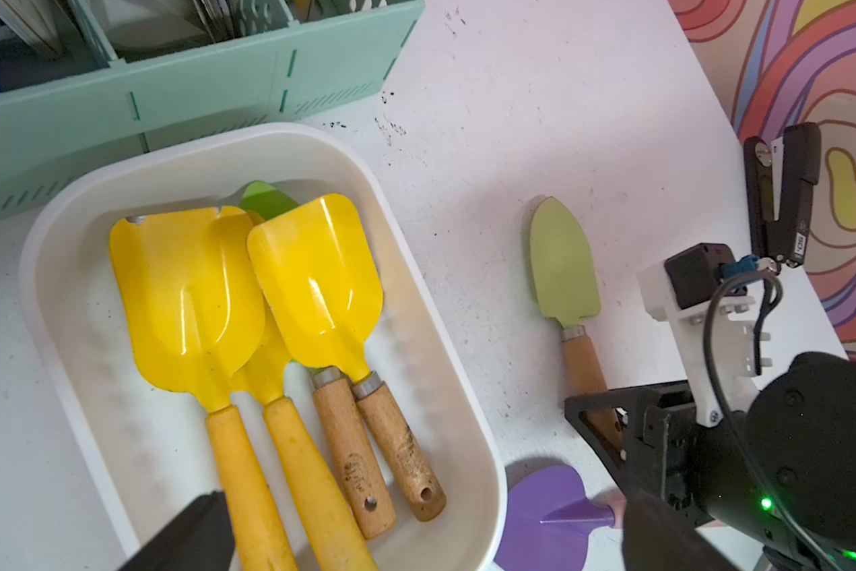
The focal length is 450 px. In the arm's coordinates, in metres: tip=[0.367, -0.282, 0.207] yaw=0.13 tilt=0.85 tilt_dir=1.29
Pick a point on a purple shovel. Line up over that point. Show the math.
Purple shovel: at (553, 518)
Spot straight below the gripper: (295, 454)
Offset right in the picture ≈ 0.187 m
Offset up in the picture ≈ -0.049 m
Picture right, in the arm's axes = (cos(yaw), sin(yaw)) = (cos(0.13), sin(0.13)) = (0.992, 0.130)
Picture up, in the arm's axes = (-sin(yaw), cos(yaw)) = (-0.130, 0.992)
Move = offset right · picture right + offset up · picture up = 0.187 · (0.992, 0.130) + (-0.049) · (-0.130, 0.992) = (0.192, -0.024) m
New position = tip + move = (0.367, -0.282) + (0.192, -0.024) = (0.559, -0.306) m
Length of the move = √(0.192² + (-0.024)²) = 0.193 m
Lined up already (within 0.02 m)? 0.193 ≥ 0.02, so no
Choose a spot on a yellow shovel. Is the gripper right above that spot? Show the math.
Yellow shovel: at (189, 290)
Spot straight below the gripper: (295, 454)
Offset right in the picture ≈ -0.061 m
Offset up in the picture ≈ 0.076 m
Picture right, in the arm's axes = (cos(yaw), sin(yaw)) = (cos(0.13), sin(0.13)) = (0.992, 0.130)
Picture up, in the arm's axes = (-sin(yaw), cos(yaw)) = (-0.130, 0.992)
Move = offset right · picture right + offset up · picture up = -0.061 · (0.992, 0.130) + 0.076 · (-0.130, 0.992) = (-0.070, 0.067) m
New position = tip + move = (0.367, -0.282) + (-0.070, 0.067) = (0.297, -0.215) m
Length of the move = √((-0.070)² + 0.067²) = 0.097 m
Lined up (within 0.02 m)? 0.097 ≥ 0.02, so no
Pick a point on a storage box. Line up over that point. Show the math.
Storage box: at (140, 428)
Spot straight below the gripper: (295, 454)
Offset right in the picture ≈ -0.077 m
Offset up in the picture ≈ 0.013 m
Picture right, in the arm's axes = (cos(yaw), sin(yaw)) = (cos(0.13), sin(0.13)) = (0.992, 0.130)
Picture up, in the arm's axes = (-sin(yaw), cos(yaw)) = (-0.130, 0.992)
Move = offset right · picture right + offset up · picture up = -0.077 · (0.992, 0.130) + 0.013 · (-0.130, 0.992) = (-0.078, 0.003) m
New position = tip + move = (0.367, -0.282) + (-0.078, 0.003) = (0.289, -0.279) m
Length of the move = √((-0.078)² + 0.003²) = 0.078 m
Lined up already (within 0.02 m)? 0.078 ≥ 0.02, so no
